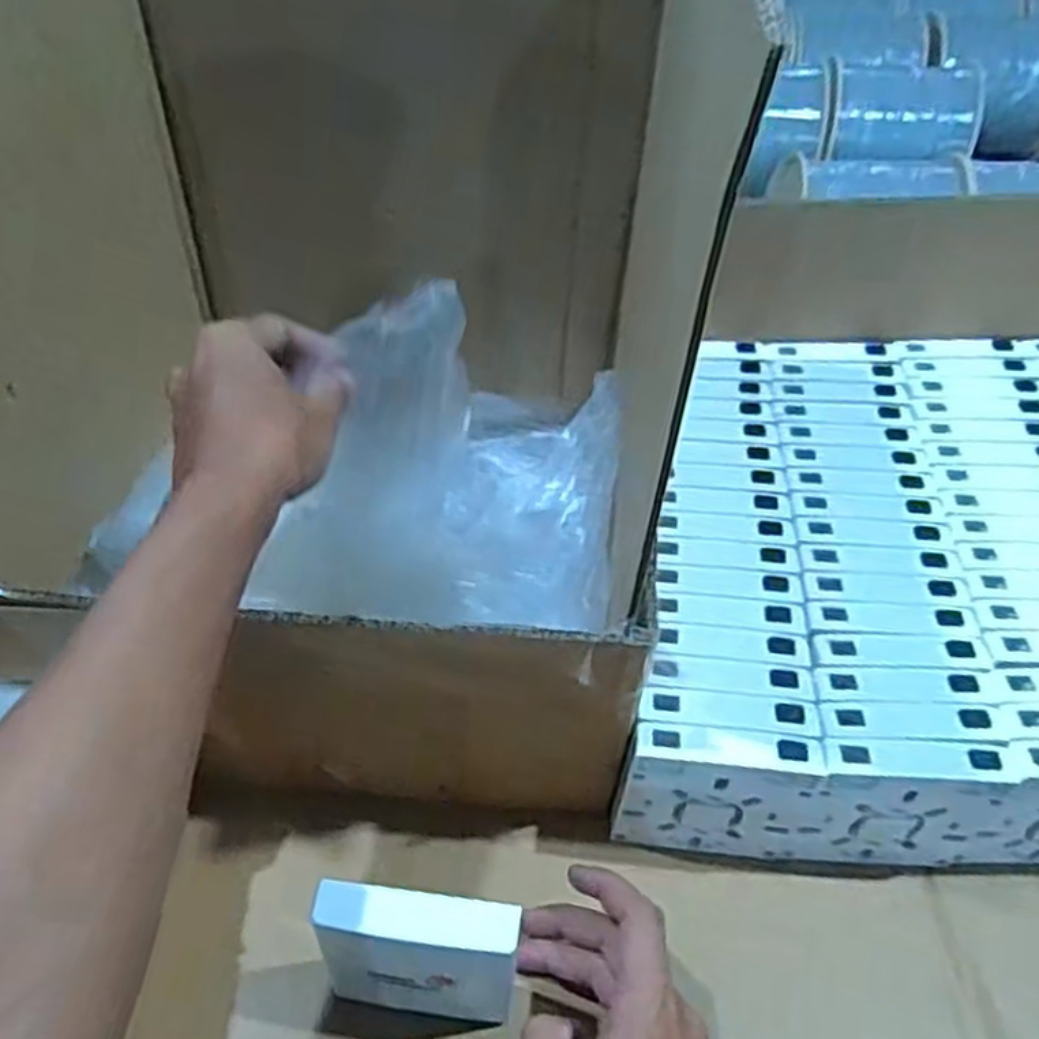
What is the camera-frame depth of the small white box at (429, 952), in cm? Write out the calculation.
Opposite edges: (312, 929), (516, 960)
Real span across the view: about 9.1 cm
Span in pixels = sqrt((516 - 312)^2 + (960 - 929)^2) = 206 px
Focal length: about 920 px
Depth = focal length * real span / span in pixels = 920 * 9.1 / 206 = 40.6 cm
